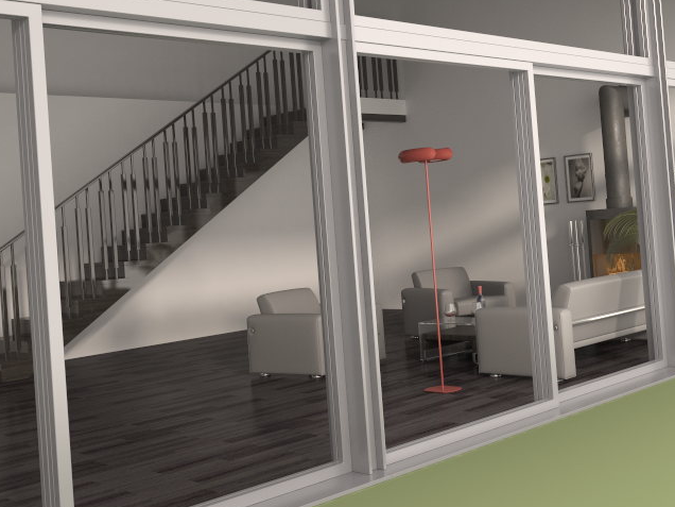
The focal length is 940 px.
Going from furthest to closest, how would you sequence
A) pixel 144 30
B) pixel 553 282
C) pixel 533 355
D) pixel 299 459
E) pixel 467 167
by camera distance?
pixel 467 167, pixel 553 282, pixel 533 355, pixel 299 459, pixel 144 30

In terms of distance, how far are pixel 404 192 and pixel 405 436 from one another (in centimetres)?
813

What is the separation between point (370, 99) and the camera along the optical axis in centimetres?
1290

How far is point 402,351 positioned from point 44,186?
5947 mm

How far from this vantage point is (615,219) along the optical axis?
9.32m

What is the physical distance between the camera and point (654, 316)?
702cm

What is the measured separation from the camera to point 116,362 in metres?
10.3

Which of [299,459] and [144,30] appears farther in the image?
[299,459]

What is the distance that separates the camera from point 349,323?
15.7ft

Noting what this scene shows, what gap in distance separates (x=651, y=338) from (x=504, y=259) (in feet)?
16.9

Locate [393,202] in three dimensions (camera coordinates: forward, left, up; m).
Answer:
(13.68, -0.81, 0.74)

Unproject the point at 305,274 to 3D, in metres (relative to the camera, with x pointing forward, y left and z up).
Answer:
(13.34, 0.45, -0.29)

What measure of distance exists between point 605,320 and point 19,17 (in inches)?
204

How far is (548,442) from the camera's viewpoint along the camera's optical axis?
5.15 m

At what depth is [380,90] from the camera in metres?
13.1

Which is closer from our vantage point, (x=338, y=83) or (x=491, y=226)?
(x=338, y=83)

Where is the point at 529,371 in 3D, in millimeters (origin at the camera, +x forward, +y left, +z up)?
(7042, -1441, -886)

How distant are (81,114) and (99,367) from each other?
10.0ft

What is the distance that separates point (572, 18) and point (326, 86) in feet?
23.9

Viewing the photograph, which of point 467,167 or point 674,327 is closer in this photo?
point 674,327

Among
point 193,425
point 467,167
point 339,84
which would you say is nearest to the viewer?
point 339,84

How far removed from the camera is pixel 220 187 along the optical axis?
11.3 metres

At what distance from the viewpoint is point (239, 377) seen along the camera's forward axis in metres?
8.49
